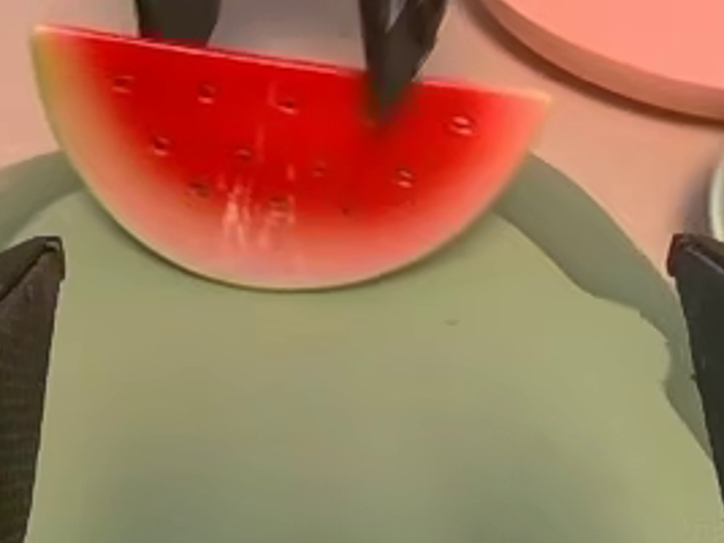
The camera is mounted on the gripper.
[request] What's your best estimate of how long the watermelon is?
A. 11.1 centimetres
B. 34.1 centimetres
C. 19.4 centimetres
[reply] A
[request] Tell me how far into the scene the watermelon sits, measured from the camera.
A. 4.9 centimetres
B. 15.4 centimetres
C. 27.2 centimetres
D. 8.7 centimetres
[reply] C
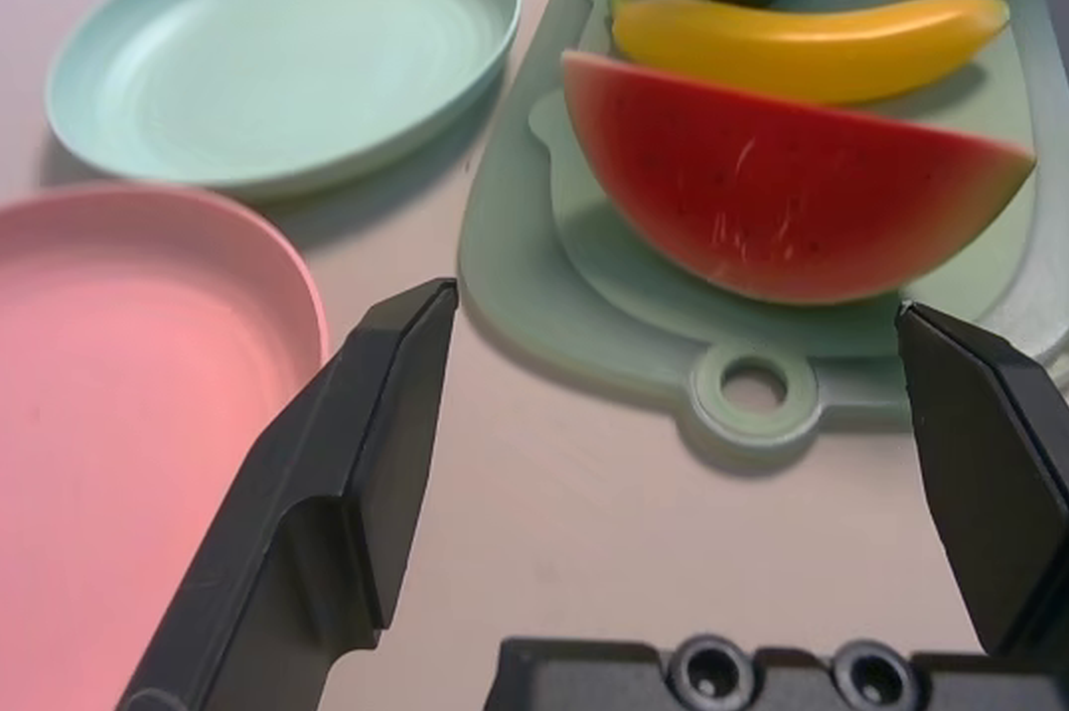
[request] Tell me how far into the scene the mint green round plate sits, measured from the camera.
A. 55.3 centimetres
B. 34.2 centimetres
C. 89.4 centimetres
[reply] B
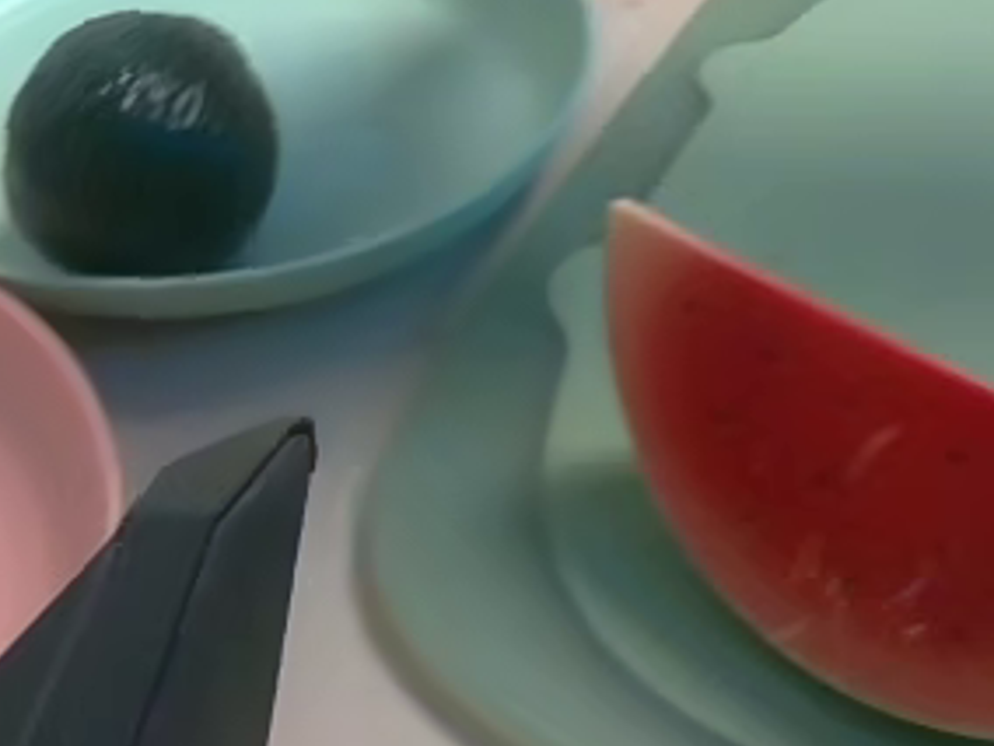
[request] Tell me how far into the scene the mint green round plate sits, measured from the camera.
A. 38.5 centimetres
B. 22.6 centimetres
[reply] A
